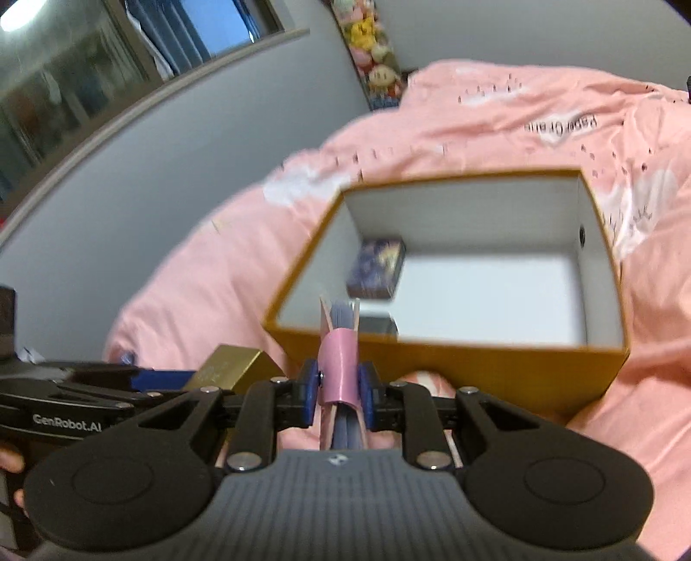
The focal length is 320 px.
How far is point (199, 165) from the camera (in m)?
1.14
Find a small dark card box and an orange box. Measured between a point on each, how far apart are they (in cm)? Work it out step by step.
Small dark card box: at (375, 273), depth ≈ 39.9 cm
Orange box: at (505, 302), depth ≈ 32.0 cm
Gap across the image ≈ 14.0 cm
Depth gap = 39.9 - 32.0 = 7.9 cm
Total distance = √(gap across the image² + depth gap²) = √(14.0² + 7.9²) = 16.1 cm
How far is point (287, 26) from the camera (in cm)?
129.2
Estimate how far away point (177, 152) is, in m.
1.05
